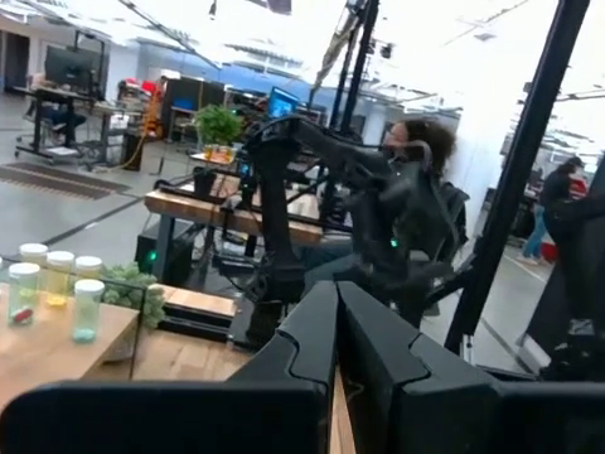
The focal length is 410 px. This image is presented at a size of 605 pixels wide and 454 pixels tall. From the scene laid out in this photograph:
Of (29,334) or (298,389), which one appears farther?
(29,334)

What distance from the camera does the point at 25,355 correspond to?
1.253 ft

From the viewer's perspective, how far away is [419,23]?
445.0 centimetres

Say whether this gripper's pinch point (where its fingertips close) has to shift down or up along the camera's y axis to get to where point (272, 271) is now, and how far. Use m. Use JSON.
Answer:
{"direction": "down", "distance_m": 0.057}

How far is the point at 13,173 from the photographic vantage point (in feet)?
13.946

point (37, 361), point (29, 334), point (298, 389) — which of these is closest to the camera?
point (298, 389)

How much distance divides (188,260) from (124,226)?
1459mm

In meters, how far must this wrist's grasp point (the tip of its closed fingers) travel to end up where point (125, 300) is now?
0.539

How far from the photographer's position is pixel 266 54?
4.777 m

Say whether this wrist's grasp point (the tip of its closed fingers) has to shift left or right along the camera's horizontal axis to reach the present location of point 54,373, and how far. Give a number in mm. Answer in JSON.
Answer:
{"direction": "left", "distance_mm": 235}

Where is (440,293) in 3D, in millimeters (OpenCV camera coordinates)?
(249, 120, 733)

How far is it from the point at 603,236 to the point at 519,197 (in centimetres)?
247.5

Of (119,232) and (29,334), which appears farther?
(119,232)

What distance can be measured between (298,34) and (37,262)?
4796mm

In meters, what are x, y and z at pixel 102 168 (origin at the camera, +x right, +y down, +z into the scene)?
(-2.527, -0.740, 5.164)

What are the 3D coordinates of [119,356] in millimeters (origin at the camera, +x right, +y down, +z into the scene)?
(-281, 198, 621)

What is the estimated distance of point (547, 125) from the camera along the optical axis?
2.137ft

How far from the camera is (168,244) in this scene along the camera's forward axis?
182.8 centimetres

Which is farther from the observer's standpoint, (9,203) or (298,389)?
(9,203)

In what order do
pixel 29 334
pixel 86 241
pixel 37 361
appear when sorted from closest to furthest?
pixel 37 361, pixel 29 334, pixel 86 241

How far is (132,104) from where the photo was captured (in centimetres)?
492.9

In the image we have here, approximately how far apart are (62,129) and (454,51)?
4.703m

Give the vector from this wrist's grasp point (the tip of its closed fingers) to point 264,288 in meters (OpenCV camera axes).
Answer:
(-0.078, 0.087, 0.608)

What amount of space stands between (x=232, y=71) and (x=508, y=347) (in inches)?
161.89

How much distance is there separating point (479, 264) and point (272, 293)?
1.199 feet

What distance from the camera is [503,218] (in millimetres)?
687

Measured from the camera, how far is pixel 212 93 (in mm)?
4927
